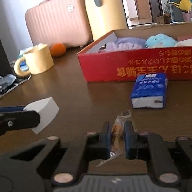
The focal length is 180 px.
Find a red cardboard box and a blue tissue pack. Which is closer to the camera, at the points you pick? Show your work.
Red cardboard box: pixel (140, 66), depth: about 34.9 cm
Blue tissue pack: pixel (149, 94), depth: about 27.7 cm
Depths: 27.7 < 34.9
Closer to the camera: blue tissue pack
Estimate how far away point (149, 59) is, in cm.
33.6
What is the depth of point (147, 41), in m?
0.488
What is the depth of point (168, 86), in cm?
32.8
